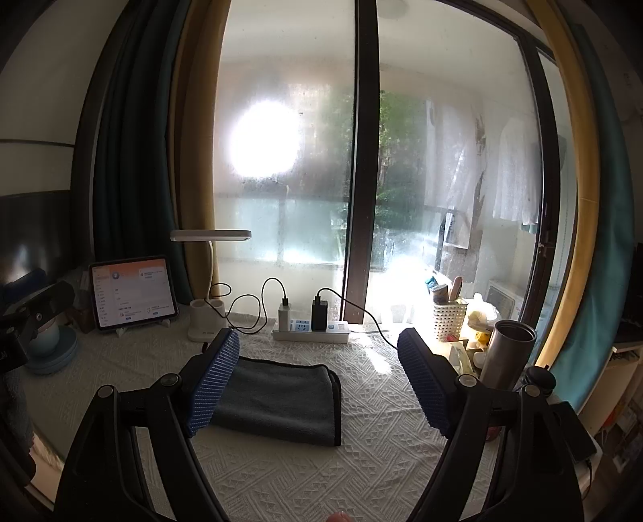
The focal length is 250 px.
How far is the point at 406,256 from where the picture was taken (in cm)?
74.8

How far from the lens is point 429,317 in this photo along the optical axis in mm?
565

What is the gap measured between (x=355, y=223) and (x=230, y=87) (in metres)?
0.624

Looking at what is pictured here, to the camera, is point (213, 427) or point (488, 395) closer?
point (488, 395)

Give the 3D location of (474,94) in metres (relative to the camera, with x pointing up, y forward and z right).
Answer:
(0.611, 0.607, 0.562)

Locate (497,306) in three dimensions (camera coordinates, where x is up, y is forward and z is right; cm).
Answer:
(-18.2, 81.9, 73.9)

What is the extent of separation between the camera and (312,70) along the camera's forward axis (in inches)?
24.73

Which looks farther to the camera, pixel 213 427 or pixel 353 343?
pixel 353 343

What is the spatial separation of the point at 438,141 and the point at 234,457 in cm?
92.1

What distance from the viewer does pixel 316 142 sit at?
2.271ft

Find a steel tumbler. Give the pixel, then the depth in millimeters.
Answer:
(506,353), 293 millimeters

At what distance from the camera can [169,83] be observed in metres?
0.429

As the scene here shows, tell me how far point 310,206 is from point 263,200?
0.491 feet

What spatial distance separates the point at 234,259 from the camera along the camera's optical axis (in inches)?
30.58

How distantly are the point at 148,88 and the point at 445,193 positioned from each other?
98.6 cm

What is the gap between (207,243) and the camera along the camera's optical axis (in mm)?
600

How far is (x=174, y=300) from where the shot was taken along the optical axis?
0.589 meters
